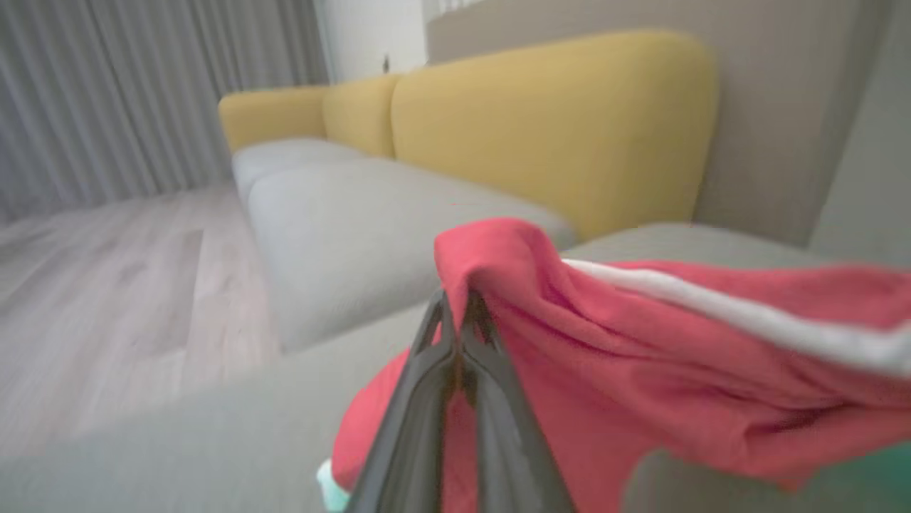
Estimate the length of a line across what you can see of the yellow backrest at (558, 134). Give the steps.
Real size ≈ 41.3 cm
Edges: (545, 45), (573, 225)
Size in the image = √((573 - 545)² + (225 - 45)²) = 182 px
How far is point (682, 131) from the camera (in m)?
0.66
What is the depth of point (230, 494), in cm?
21.6
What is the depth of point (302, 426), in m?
0.26
